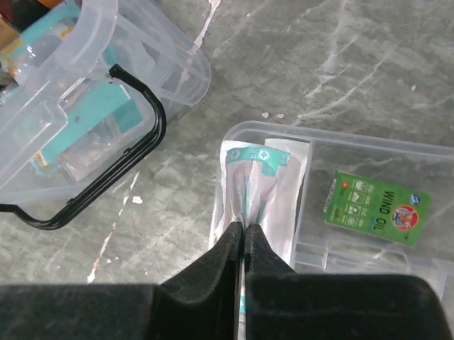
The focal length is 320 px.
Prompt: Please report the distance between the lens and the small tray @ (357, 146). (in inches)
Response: 8.3

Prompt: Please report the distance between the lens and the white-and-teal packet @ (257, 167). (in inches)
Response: 6.5

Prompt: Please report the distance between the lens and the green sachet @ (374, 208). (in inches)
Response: 7.5

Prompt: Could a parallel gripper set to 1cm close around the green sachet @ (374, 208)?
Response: no

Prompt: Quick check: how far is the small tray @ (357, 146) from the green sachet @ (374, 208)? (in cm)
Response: 4.5

